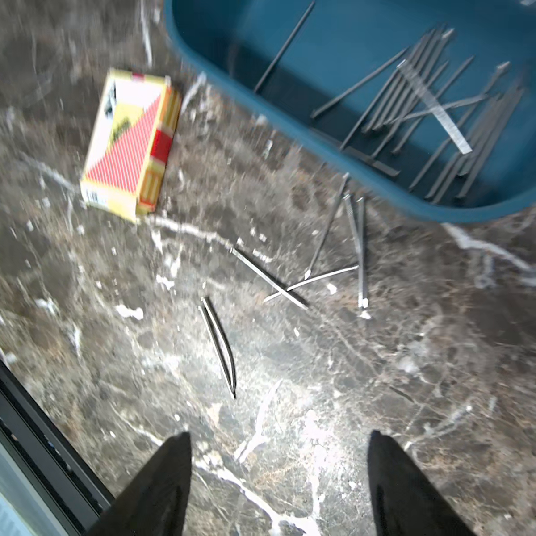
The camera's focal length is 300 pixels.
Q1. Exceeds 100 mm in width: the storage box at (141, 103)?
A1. no

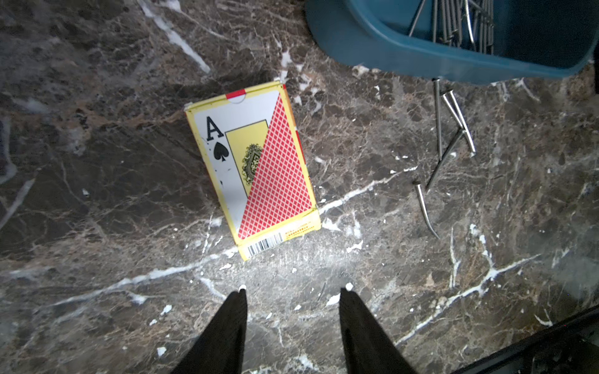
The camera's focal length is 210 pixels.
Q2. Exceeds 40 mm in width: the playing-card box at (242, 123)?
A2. yes

